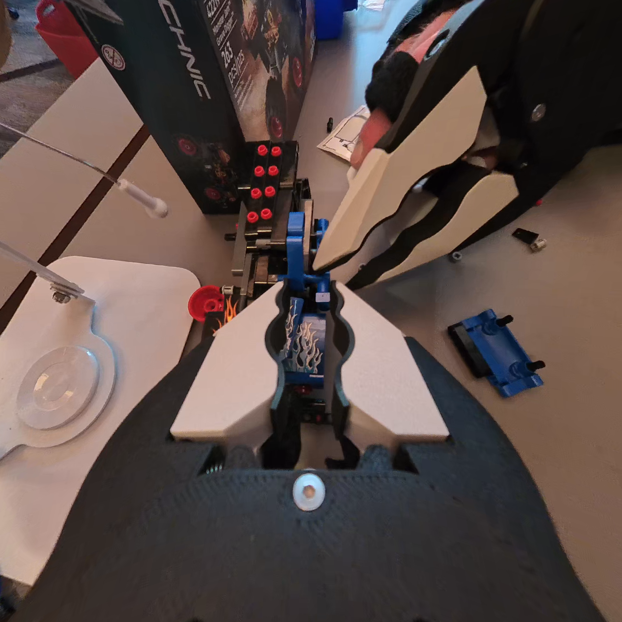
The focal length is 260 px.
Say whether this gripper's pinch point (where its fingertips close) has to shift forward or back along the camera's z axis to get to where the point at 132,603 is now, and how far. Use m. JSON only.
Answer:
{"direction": "back", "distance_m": 0.114}

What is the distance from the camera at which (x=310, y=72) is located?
315mm

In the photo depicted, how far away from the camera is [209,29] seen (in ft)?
0.436

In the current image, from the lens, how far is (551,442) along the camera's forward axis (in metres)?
0.165

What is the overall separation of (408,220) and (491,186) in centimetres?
4.4

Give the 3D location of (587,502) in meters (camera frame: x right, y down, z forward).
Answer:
(0.162, 0.112, 0.153)

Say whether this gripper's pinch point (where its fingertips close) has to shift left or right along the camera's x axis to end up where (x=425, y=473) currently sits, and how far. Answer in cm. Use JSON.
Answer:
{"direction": "right", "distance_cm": 2.4}

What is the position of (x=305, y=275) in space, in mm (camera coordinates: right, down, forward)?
(-3, -20, 148)

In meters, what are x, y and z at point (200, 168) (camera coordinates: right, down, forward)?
(-0.089, -0.114, 0.210)

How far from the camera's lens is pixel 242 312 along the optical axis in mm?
106

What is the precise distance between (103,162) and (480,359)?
0.432m

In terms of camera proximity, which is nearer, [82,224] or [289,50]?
[289,50]

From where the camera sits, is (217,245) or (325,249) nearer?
(325,249)

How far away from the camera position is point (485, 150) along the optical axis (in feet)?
0.445

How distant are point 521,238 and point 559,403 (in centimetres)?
12.8

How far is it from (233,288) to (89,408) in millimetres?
153

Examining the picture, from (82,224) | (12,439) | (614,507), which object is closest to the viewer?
(614,507)

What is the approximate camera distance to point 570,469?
0.159 meters

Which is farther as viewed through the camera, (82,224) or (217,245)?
(82,224)

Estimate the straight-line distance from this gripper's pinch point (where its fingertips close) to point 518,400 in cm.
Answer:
16.0

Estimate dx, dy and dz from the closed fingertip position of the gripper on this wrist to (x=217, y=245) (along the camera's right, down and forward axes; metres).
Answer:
(-0.088, -0.046, 0.094)

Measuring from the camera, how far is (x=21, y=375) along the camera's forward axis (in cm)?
21.0

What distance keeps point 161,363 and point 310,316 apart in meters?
0.135

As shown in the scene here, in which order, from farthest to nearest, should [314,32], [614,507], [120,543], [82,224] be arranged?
1. [314,32]
2. [82,224]
3. [614,507]
4. [120,543]

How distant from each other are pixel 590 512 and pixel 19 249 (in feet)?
1.665

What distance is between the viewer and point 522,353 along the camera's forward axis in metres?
0.176

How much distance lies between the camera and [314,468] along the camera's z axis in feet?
0.566
